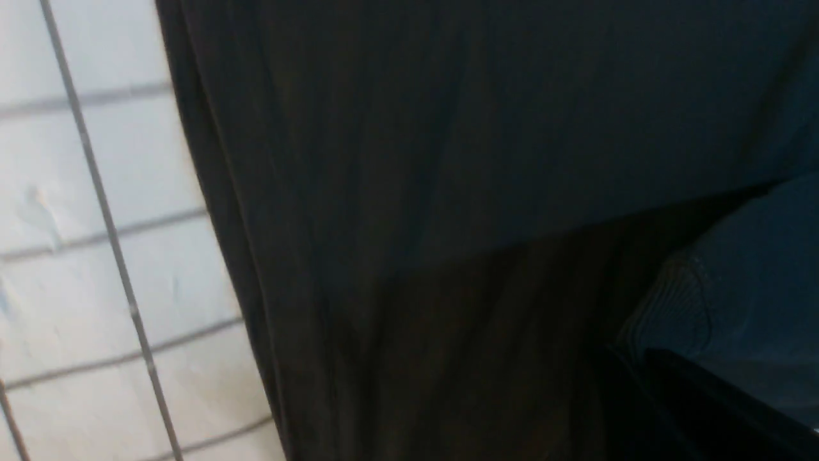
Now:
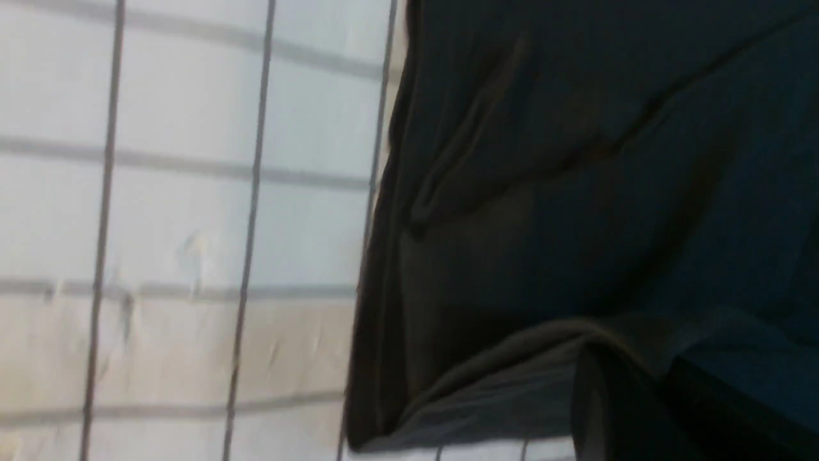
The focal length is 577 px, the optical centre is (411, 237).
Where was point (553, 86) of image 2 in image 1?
out of view
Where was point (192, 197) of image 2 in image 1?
[8, 146]
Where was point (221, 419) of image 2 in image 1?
[140, 362]
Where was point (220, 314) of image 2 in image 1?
[96, 260]
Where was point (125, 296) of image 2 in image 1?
out of view
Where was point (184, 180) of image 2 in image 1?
out of view
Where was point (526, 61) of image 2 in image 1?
out of view
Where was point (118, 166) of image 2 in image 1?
out of view
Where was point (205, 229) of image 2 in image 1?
[37, 177]
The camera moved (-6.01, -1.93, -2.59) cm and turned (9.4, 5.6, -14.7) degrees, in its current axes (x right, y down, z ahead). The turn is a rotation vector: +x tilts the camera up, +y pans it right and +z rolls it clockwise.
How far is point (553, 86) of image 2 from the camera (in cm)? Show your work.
In image 1: out of view, so can't triangulate
Depth: about 26.0 cm
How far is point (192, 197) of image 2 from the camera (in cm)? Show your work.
In image 1: (8, 146)
Lens distortion: small
Corrected for the turn = (8, 146) rotated by (-9.4, -5.6, 14.7) degrees = (-42, 126)
Parallax in x = -42 - 192 = -234 px
Pixels from centre = -42 - 411 = -453 px
Depth = (focal length * move right - pixels from centre * move ahead) / parallax = (577 * (-6.01) - (-453) * (-2.59)) / (-234) = (-3467.77 - 1173.27) / (-234) = -4641.04 / (-234) = 19.8 cm
